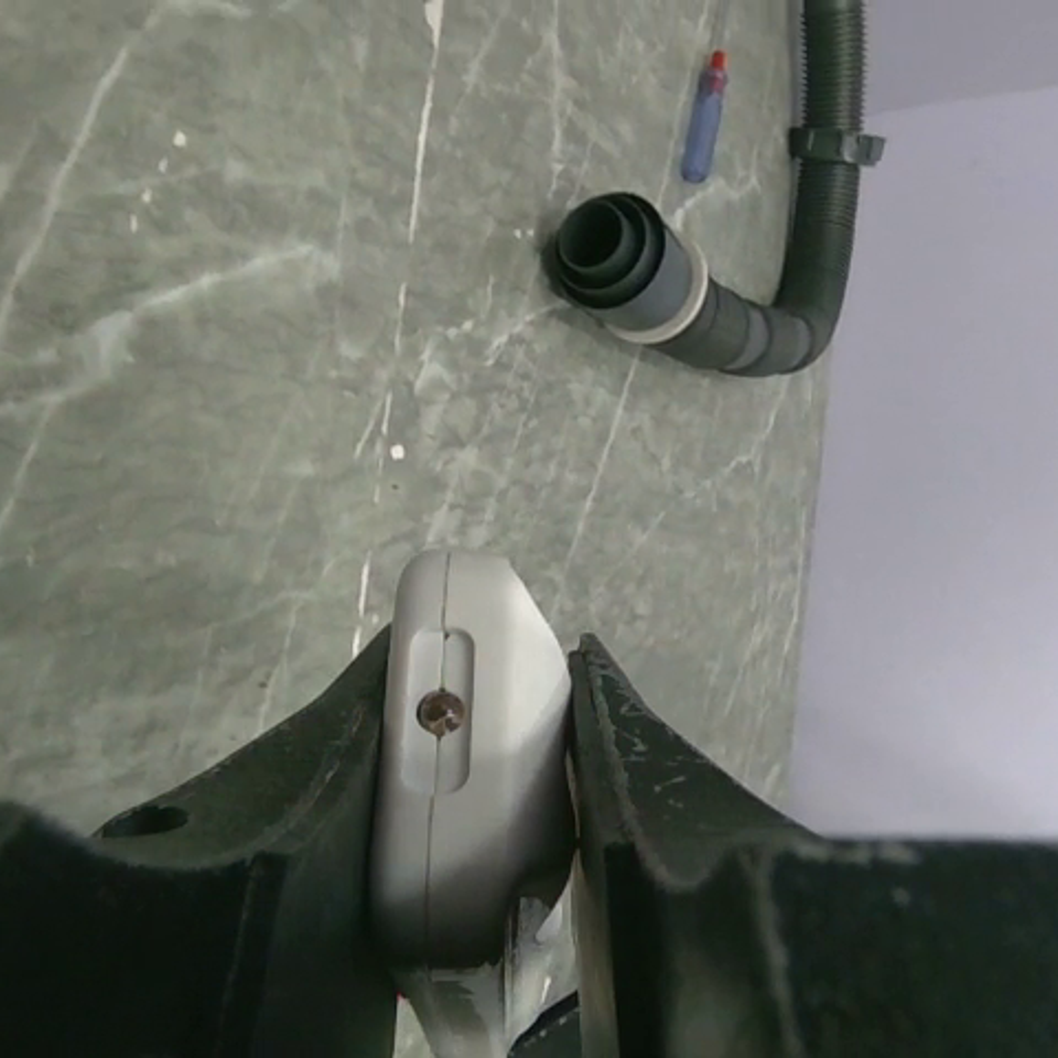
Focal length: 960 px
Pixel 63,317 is 0 cm above the counter.
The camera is 23 cm above the counter.
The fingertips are 15 cm off the counter.
